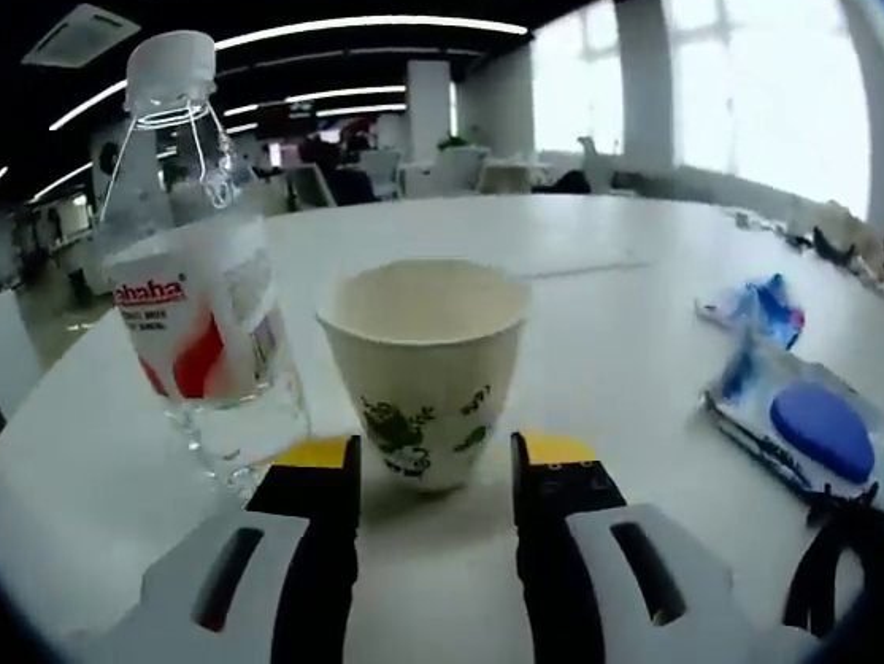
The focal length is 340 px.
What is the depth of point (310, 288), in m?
0.336
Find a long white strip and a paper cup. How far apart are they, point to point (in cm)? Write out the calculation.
Long white strip: at (394, 107), depth ≈ 530.9 cm
Paper cup: at (421, 331), depth ≈ 13.5 cm
Gap across the image ≈ 333.7 cm
Depth gap = 530.9 − 13.5 = 517.4 cm
Total distance = √(gap across the image² + depth gap²) = √(333.7² + 517.4²) = 615.7 cm
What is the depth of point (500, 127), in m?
4.645
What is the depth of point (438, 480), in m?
0.115
